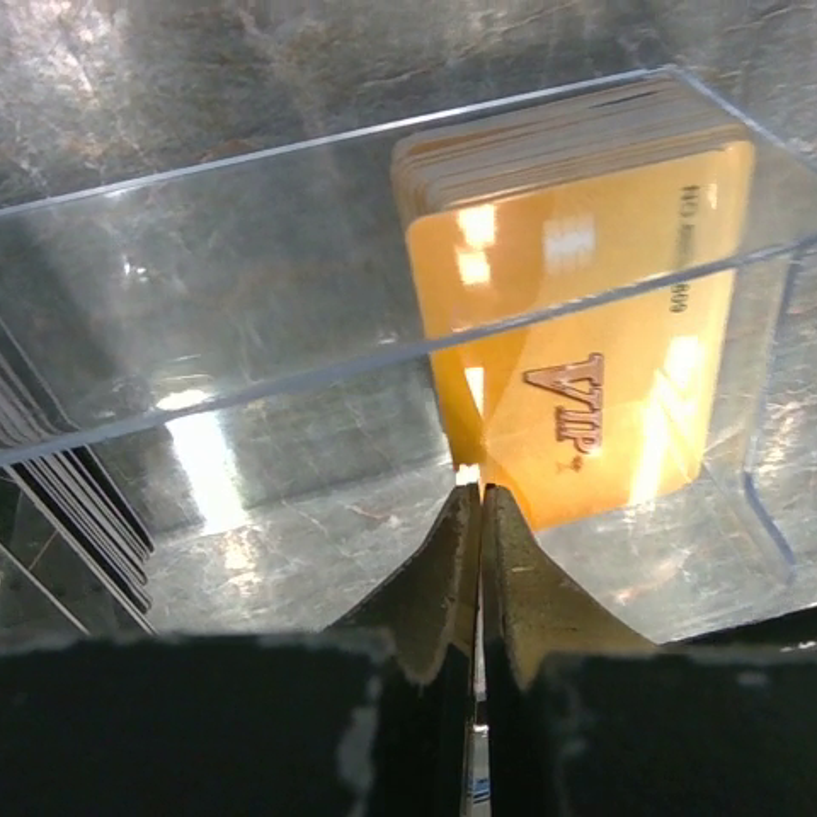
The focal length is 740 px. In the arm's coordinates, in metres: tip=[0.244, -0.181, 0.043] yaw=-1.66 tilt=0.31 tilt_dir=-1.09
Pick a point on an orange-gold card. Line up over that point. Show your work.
Orange-gold card: at (577, 395)
Where the gripper would land: (441, 390)
Gap right in the image ≈ 0.020 m
Gap up in the image ≈ 0.020 m
Image right, in the arm's axes = (cos(yaw), sin(yaw)) = (cos(-1.66), sin(-1.66)) = (-0.089, -0.996)
Image up, in the arm's axes = (-sin(yaw), cos(yaw)) = (0.996, -0.089)
Move = gap right × image right + gap up × image up = 0.020 × (-0.089, -0.996) + 0.020 × (0.996, -0.089) = (0.018, -0.022) m
Goal = tip + move = (0.244, -0.181) + (0.018, -0.022) = (0.262, -0.203) m
Length of the move = √(0.018² + (-0.022)²) = 0.028 m
Lined up before the move (within 0.02 m)? 0.028 ≥ 0.02, so no
